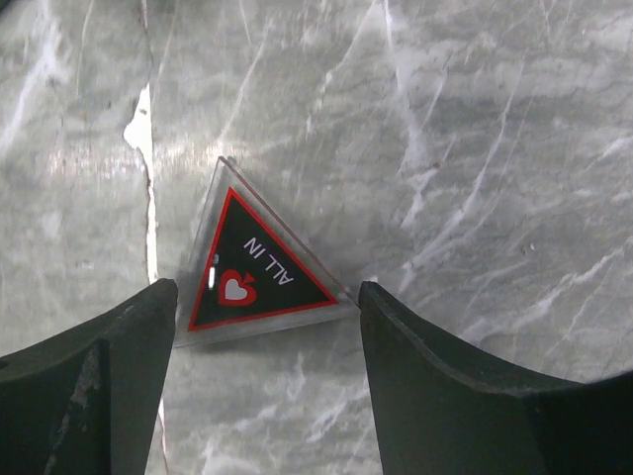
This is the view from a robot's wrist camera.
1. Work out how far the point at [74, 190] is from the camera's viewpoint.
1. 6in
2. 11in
1. 6in
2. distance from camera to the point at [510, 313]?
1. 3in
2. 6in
2. 6in
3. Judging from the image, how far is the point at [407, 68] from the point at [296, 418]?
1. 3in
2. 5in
2. 5in
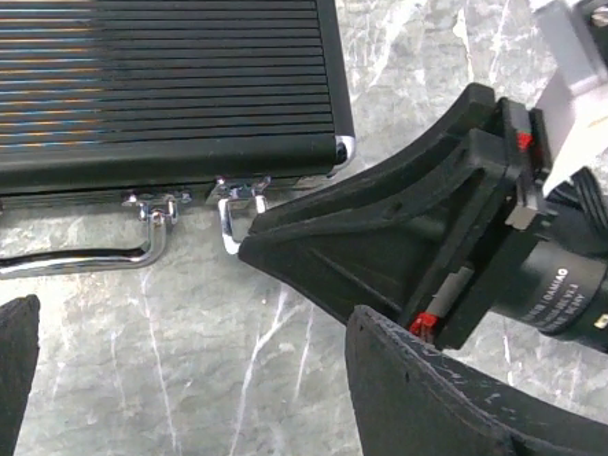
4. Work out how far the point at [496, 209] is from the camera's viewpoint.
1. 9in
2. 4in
1. 9in
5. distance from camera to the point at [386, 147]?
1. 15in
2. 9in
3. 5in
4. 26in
1. 15in
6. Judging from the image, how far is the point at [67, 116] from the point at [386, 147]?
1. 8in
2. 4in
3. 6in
1. 8in
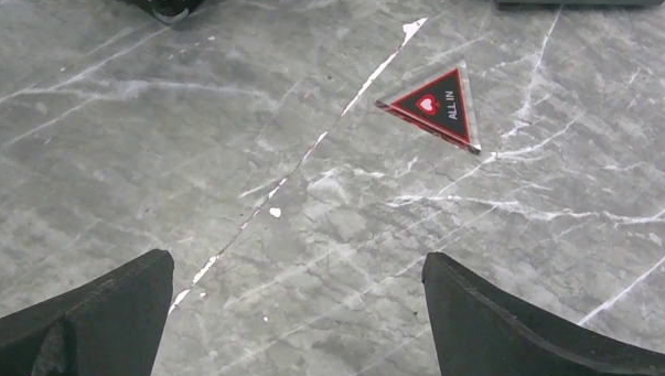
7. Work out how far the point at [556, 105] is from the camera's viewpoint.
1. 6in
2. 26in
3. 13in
3. 13in
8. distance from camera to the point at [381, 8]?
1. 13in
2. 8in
1. 13in
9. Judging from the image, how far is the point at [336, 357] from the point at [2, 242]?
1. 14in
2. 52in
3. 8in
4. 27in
3. 8in
